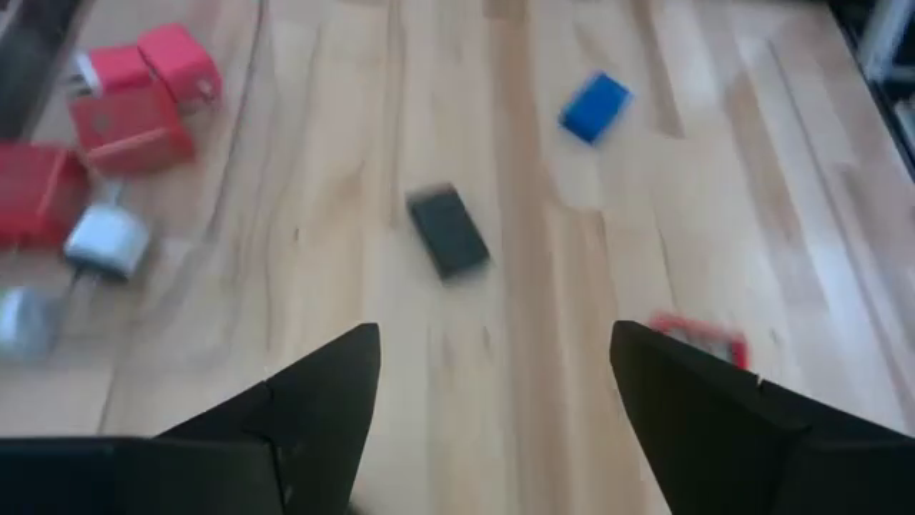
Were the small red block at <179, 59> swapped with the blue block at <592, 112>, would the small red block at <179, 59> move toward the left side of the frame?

no

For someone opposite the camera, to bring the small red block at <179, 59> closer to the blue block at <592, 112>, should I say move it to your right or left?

left

